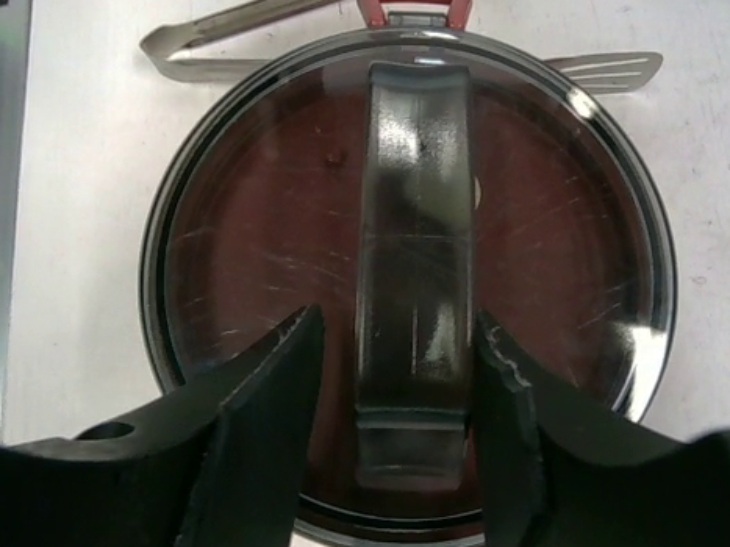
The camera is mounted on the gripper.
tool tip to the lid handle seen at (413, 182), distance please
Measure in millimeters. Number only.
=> 38
